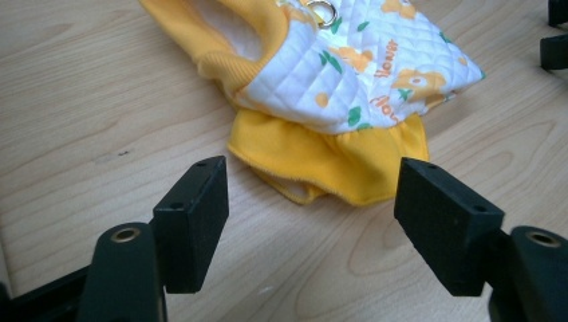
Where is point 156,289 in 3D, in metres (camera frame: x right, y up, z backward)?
(-0.023, -0.023, -0.051)

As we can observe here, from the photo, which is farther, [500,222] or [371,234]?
[371,234]

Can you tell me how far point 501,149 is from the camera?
0.172 meters

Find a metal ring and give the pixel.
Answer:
(323, 12)

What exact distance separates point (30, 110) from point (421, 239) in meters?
0.195

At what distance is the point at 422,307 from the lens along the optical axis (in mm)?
123

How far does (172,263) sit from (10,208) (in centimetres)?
11.0

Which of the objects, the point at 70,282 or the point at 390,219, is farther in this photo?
the point at 390,219

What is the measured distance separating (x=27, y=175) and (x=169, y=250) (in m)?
0.115

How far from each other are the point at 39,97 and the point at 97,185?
7.0 cm

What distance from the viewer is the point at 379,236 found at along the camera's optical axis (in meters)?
0.137

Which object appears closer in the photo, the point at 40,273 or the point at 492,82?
the point at 40,273

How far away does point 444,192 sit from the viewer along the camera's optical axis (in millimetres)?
75

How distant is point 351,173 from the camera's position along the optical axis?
5.24 inches

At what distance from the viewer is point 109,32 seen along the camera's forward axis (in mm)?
190

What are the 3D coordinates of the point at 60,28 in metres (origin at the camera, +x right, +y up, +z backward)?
(-0.145, 0.086, -0.188)

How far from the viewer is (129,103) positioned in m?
0.162

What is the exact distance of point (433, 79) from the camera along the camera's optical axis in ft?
0.507
